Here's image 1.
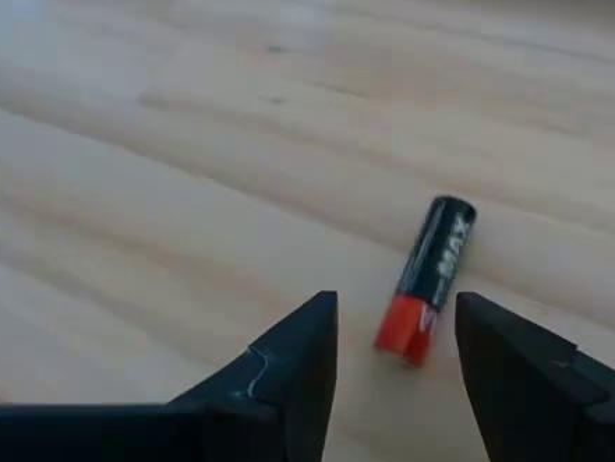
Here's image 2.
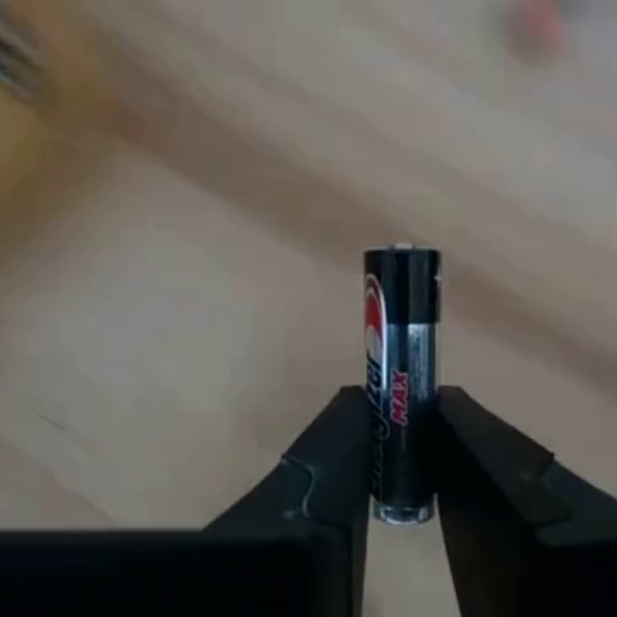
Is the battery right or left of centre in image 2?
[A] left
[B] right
B
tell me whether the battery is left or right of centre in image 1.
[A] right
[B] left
A
